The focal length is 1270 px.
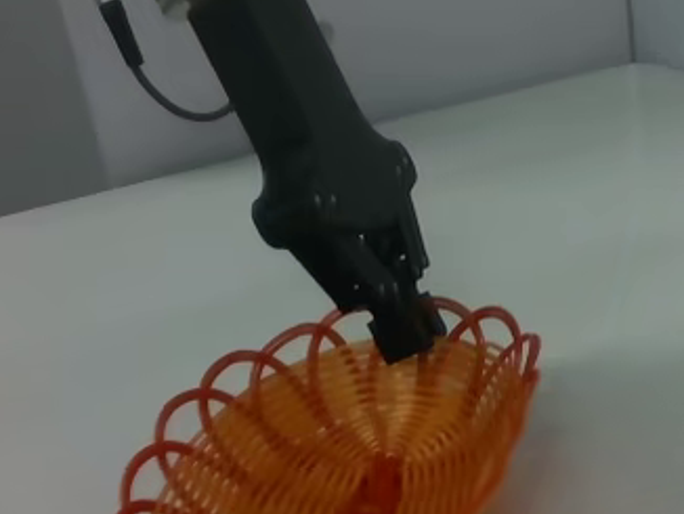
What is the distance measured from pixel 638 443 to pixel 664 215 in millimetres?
233

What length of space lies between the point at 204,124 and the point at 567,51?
273 mm

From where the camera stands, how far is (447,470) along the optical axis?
1.301ft

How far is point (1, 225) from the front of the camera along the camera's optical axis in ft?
2.73

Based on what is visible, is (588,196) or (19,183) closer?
(588,196)

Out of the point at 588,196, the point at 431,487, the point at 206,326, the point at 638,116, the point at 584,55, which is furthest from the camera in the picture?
the point at 584,55

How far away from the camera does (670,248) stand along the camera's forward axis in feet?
1.96

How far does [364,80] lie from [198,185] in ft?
0.48

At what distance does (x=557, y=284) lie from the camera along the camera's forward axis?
581mm

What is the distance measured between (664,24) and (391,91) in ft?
0.66

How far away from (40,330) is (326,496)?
0.28 meters

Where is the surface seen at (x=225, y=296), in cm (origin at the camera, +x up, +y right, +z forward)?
(-2.0, -5.8, 64.4)

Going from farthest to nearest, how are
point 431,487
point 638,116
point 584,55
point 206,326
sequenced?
point 584,55 > point 638,116 > point 206,326 > point 431,487

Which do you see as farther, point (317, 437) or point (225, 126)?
point (225, 126)

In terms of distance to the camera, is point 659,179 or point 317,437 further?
point 659,179

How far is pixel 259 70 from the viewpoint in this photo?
39.2 centimetres

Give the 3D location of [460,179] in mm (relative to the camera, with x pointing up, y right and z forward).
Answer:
(47, 71, 761)

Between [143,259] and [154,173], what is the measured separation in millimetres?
170

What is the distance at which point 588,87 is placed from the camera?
3.002 feet

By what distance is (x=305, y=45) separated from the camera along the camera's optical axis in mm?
399

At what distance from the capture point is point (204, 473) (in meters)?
0.40

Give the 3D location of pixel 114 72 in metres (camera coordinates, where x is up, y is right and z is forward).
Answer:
(0.121, -0.148, 0.857)

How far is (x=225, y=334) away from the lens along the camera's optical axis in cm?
59.7
